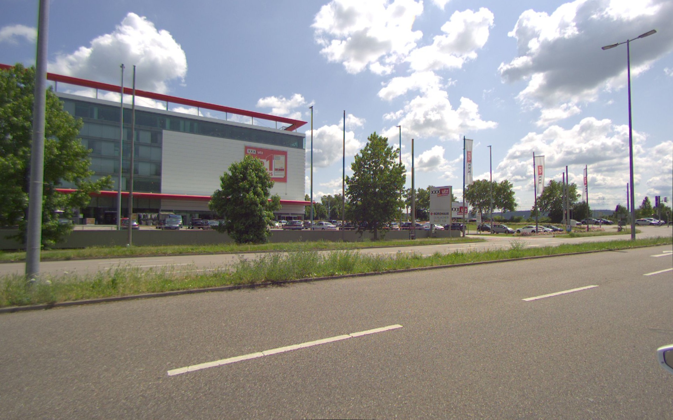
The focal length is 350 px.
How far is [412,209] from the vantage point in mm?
34592

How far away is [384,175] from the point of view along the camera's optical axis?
32451 mm

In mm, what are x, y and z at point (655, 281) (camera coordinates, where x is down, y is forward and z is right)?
(1607, 8355, 7666)

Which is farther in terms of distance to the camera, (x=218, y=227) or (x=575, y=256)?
(x=218, y=227)

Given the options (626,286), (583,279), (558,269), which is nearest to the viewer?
(626,286)

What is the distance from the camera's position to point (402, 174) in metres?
32.3

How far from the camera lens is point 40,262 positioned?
1394 cm

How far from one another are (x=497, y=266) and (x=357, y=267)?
445 cm

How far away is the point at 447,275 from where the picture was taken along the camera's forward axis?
8.71 meters

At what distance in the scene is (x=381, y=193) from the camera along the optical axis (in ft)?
105

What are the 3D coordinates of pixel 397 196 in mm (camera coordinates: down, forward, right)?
(-1582, 35371, 5995)

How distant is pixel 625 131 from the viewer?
2106 centimetres

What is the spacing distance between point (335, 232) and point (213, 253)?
69.8ft

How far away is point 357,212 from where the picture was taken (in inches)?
1281

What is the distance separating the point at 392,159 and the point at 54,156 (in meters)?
25.6

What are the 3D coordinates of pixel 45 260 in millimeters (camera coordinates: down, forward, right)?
(1944, 14453, -12309)

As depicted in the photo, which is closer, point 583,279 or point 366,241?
point 583,279

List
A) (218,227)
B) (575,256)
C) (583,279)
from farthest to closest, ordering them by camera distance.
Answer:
1. (218,227)
2. (575,256)
3. (583,279)

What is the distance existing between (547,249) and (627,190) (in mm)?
11705

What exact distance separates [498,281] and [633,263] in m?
6.88

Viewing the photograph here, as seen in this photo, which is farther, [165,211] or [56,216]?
[165,211]

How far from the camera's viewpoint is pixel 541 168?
48.6 meters

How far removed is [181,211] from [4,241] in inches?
2215
